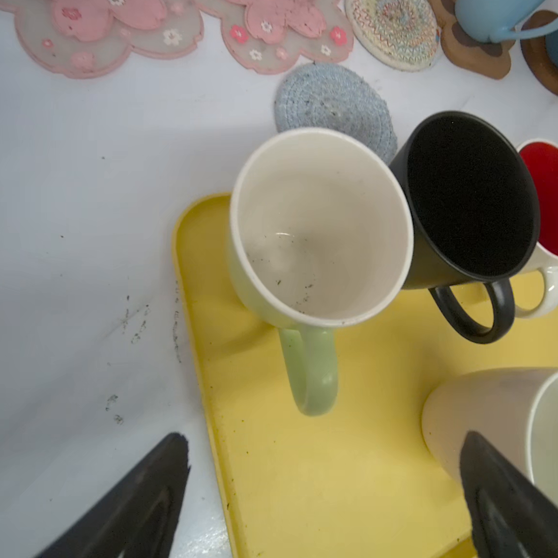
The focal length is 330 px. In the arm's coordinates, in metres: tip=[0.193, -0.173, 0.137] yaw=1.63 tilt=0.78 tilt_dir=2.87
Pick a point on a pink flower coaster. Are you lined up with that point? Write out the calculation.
Pink flower coaster: at (82, 26)
Going straight down, the gripper lands at: (260, 405)
Error right in the picture ≈ -0.135 m
Error up in the picture ≈ 0.236 m
Picture right, in the arm's axes = (cos(yaw), sin(yaw)) = (cos(1.63), sin(1.63)) = (-0.059, 0.998)
Picture up, in the arm's axes = (-sin(yaw), cos(yaw)) = (-0.998, -0.059)
Move = error right × picture right + error up × picture up = -0.135 × (-0.059, 0.998) + 0.236 × (-0.998, -0.059) = (-0.228, -0.149) m
Target = tip + move = (0.193, -0.173) + (-0.228, -0.149) = (-0.035, -0.322) m
Distance to move = √((-0.228)² + (-0.149)²) = 0.272 m
Lined up (within 0.02 m)? 0.272 ≥ 0.02, so no
